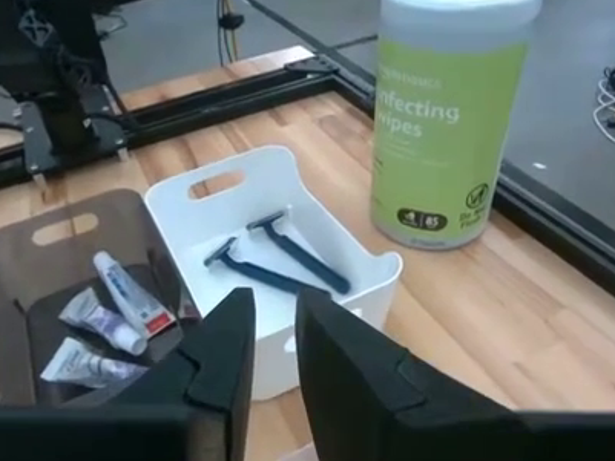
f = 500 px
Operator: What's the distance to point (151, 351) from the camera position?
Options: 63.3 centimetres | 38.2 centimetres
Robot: 38.2 centimetres
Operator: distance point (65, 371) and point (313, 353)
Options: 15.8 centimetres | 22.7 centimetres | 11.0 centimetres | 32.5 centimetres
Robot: 32.5 centimetres
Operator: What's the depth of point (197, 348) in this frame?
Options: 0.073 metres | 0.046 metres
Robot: 0.073 metres
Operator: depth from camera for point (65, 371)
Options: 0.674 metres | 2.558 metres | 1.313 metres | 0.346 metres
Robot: 0.346 metres
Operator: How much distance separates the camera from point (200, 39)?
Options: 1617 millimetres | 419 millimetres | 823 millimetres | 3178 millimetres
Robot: 3178 millimetres
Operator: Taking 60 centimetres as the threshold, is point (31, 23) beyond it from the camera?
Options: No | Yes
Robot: No
